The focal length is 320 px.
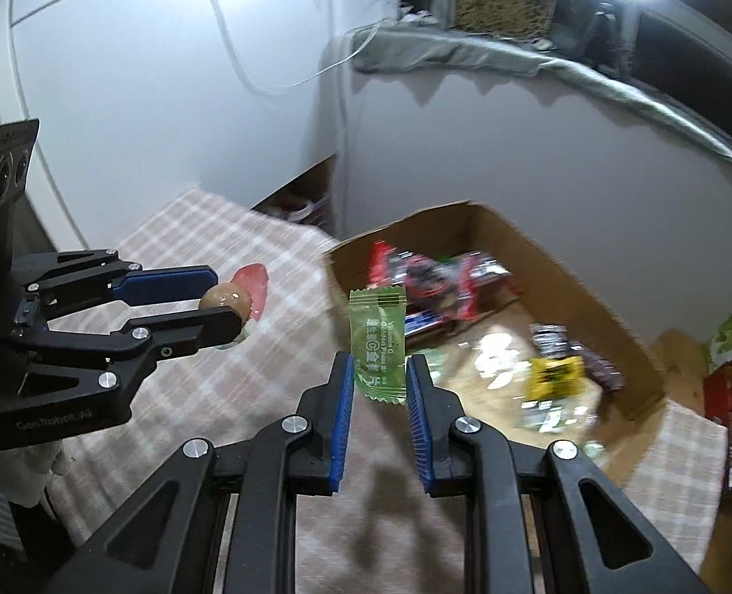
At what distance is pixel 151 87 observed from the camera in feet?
1.05

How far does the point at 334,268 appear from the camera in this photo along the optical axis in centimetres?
26.1

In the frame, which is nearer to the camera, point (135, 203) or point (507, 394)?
point (507, 394)

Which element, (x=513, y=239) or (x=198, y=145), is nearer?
(x=513, y=239)

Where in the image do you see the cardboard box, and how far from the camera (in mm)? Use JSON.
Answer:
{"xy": [521, 242], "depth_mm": 263}

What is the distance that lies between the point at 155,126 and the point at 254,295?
16.73 inches

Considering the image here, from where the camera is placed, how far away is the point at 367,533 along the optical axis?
0.563 feet

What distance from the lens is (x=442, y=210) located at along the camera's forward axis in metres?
0.29

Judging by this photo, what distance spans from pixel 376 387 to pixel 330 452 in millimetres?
51

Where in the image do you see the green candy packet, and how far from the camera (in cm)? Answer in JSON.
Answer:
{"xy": [378, 342], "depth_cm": 12.6}

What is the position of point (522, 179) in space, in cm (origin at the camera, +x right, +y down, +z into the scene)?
(30.9, -23.0, 55.7)

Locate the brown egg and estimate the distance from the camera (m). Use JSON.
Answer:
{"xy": [226, 299], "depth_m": 0.142}

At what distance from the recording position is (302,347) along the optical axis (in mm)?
268

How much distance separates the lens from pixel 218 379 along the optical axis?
247 mm

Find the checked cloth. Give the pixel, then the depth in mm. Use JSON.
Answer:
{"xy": [247, 242], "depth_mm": 356}

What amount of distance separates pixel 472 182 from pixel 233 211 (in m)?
0.48

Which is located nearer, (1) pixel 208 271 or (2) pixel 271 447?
(2) pixel 271 447

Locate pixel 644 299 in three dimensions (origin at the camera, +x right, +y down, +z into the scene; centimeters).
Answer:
(62.7, 1.6, 53.2)

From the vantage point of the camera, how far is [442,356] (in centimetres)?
25.1

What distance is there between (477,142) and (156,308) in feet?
2.00

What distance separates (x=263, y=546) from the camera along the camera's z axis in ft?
0.14
